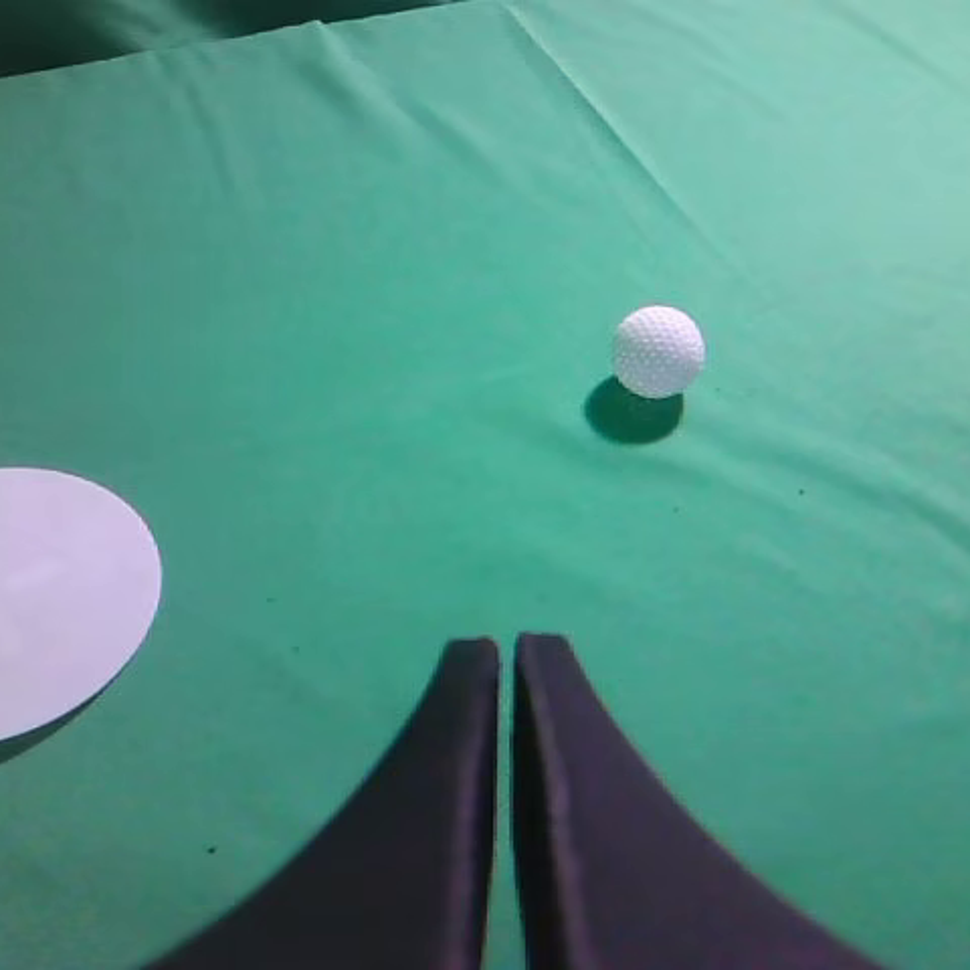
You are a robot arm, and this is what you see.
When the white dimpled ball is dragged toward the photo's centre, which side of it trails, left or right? right
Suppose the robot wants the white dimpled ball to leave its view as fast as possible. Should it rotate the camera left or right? left
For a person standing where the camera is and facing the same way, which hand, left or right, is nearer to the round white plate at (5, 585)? left
